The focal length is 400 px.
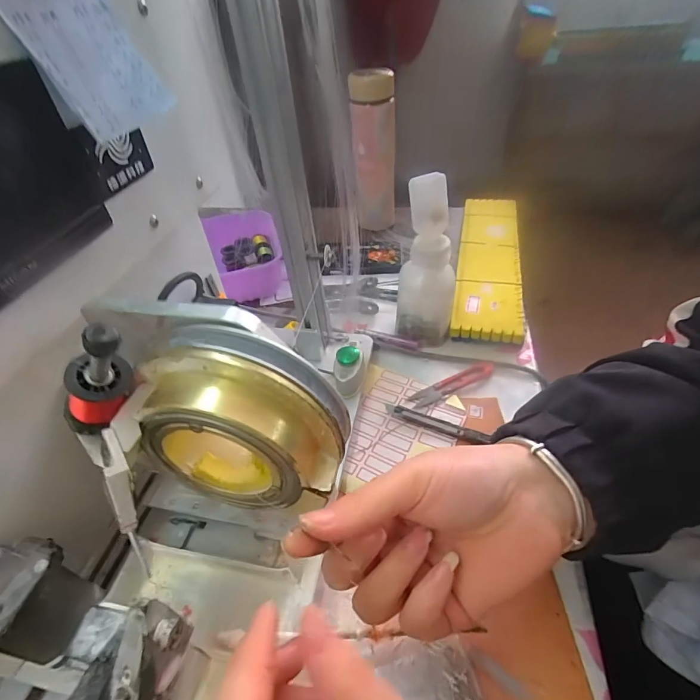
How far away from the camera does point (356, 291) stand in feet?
1.787

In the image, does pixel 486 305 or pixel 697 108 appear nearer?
pixel 486 305

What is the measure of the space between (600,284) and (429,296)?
186.0 cm

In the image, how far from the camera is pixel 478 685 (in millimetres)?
243

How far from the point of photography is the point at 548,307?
75.78 inches

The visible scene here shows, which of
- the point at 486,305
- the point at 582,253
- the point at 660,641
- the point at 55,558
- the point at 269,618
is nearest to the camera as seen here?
the point at 269,618

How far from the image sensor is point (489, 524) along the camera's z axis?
19.4cm

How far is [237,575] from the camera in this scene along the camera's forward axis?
279 millimetres

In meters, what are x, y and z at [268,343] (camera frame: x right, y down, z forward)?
(-0.040, -0.003, 0.193)

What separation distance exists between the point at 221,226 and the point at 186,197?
12.16 inches

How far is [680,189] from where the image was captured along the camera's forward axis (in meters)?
1.647

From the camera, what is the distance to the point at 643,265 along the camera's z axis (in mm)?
1836

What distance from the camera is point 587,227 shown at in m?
1.756

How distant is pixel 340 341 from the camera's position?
456mm

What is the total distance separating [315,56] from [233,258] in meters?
0.272

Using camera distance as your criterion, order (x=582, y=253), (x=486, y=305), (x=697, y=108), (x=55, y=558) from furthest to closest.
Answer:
(x=582, y=253) > (x=697, y=108) > (x=486, y=305) > (x=55, y=558)

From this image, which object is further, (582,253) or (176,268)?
(582,253)

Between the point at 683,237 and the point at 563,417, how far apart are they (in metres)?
2.102

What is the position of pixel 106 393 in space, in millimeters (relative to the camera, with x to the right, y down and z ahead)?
(-113, 20, 185)

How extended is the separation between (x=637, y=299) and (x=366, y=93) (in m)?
1.920

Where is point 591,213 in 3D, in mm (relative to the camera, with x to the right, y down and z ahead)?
(1034, -584, 1713)

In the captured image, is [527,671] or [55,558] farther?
[527,671]

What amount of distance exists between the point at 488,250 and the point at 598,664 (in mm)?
475
